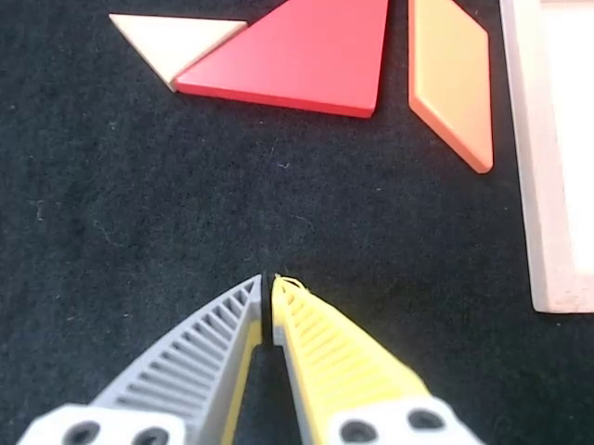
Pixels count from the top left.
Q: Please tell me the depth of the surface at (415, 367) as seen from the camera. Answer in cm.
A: 13.9
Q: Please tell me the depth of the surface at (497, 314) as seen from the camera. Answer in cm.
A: 14.0
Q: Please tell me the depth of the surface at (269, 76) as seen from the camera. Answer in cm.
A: 14.9
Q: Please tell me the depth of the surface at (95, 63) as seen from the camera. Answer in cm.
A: 15.3
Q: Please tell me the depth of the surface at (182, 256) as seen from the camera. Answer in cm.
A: 14.5
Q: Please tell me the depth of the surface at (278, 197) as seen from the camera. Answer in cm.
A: 14.7
